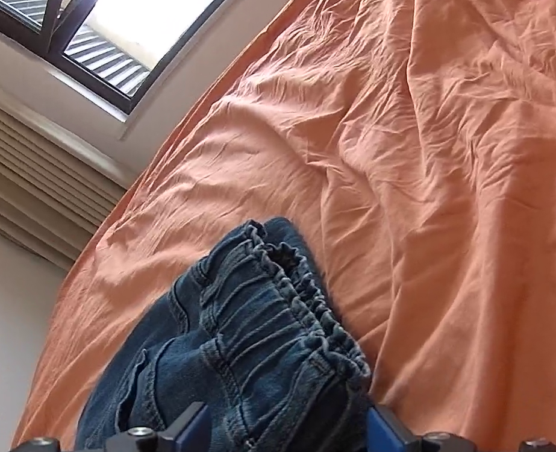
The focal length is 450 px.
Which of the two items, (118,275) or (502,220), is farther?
(118,275)

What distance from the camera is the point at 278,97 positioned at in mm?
578

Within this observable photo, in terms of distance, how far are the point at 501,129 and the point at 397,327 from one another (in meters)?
0.12

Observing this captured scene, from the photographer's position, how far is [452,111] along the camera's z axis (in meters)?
0.26

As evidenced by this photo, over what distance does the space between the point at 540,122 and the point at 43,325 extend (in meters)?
1.77

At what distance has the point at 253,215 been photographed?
0.42 meters

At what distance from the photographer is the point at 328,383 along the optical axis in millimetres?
152

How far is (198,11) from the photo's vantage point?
1690 mm

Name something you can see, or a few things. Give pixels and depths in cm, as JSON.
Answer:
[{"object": "orange sheet", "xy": [537, 201], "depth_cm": 16.8}]

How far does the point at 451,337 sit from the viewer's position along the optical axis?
0.17 metres

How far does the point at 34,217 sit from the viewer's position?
1.67 m

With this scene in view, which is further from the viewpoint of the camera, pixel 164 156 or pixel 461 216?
pixel 164 156

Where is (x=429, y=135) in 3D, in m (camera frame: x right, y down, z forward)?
(0.092, -0.058, 0.262)

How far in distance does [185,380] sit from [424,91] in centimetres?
24.2

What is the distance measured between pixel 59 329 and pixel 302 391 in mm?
891

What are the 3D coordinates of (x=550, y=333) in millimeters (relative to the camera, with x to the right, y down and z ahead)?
(97, 34, 134)

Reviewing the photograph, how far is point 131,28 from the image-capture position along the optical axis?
1692mm

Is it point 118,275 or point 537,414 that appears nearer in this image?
point 537,414
